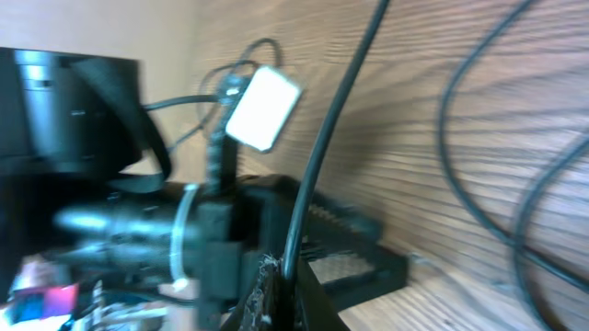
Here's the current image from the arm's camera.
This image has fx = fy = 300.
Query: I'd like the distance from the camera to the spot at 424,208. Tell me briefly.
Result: The z-distance from the camera to the spot at 424,208 is 7.5 in.
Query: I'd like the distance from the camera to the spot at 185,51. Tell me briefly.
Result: The z-distance from the camera to the spot at 185,51 is 28.7 in.
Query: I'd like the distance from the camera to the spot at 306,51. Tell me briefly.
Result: The z-distance from the camera to the spot at 306,51 is 12.6 in.
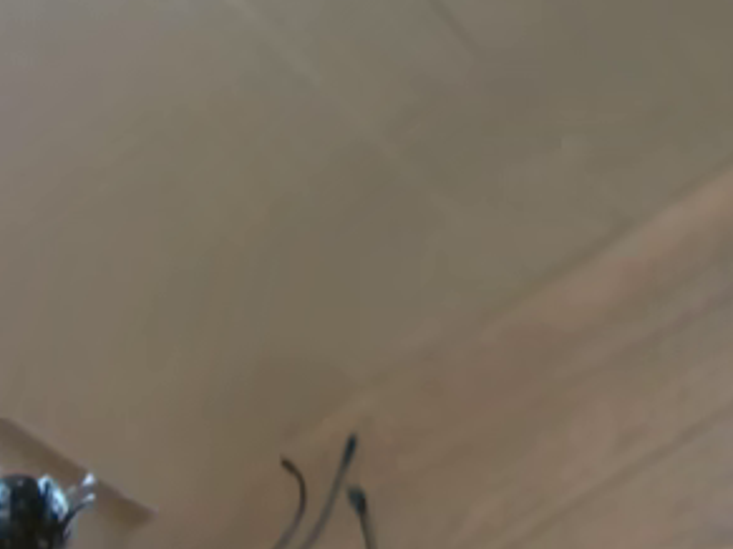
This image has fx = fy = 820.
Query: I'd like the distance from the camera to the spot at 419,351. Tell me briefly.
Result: The z-distance from the camera to the spot at 419,351 is 37.9 in.
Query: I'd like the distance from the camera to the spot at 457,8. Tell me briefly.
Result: The z-distance from the camera to the spot at 457,8 is 27.9 in.
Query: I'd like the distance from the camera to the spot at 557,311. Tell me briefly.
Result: The z-distance from the camera to the spot at 557,311 is 32.2 in.
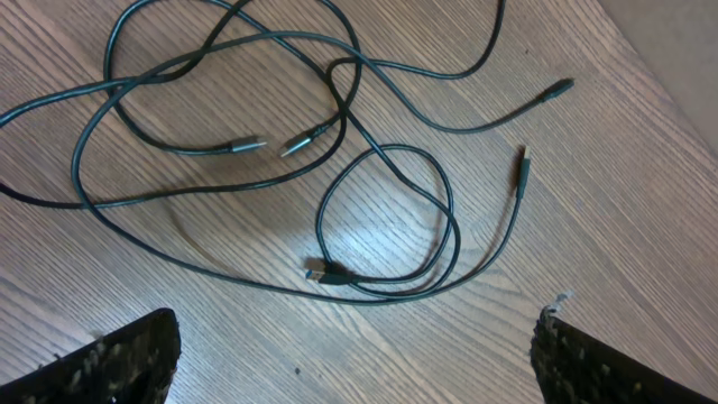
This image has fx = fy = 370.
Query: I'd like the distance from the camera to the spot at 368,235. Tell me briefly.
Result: The z-distance from the camera to the spot at 368,235 is 12.9 in.
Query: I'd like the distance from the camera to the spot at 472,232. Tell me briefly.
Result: The z-distance from the camera to the spot at 472,232 is 13.6 in.
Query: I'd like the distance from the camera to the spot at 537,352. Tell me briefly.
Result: The z-distance from the camera to the spot at 537,352 is 3.7 in.
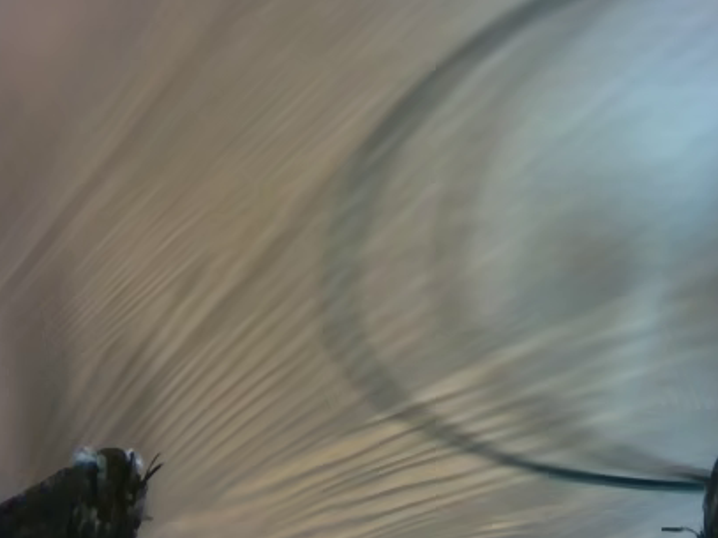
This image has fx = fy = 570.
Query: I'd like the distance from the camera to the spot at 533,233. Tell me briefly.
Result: The z-distance from the camera to the spot at 533,233 is 8.7 in.
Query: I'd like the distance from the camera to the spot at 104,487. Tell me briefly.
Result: The z-distance from the camera to the spot at 104,487 is 3.5 in.
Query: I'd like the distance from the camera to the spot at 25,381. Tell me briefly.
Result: The z-distance from the camera to the spot at 25,381 is 18.4 in.
